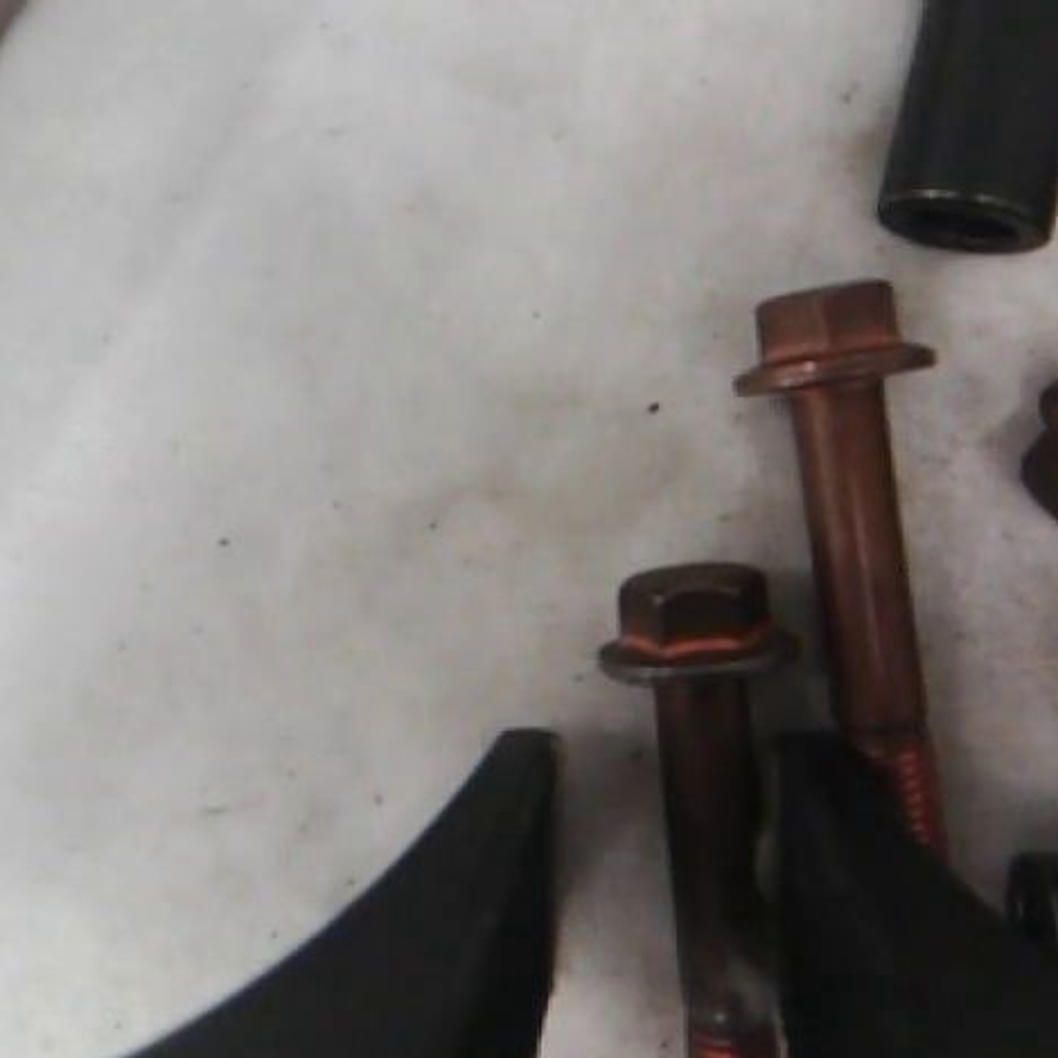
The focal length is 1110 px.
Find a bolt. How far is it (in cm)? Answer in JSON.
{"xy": [698, 680], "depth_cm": 10.9}
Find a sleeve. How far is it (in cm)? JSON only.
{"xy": [1000, 116], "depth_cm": 10.6}
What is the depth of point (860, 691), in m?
0.112
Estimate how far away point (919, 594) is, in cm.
12.1
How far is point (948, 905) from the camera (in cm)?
8.1
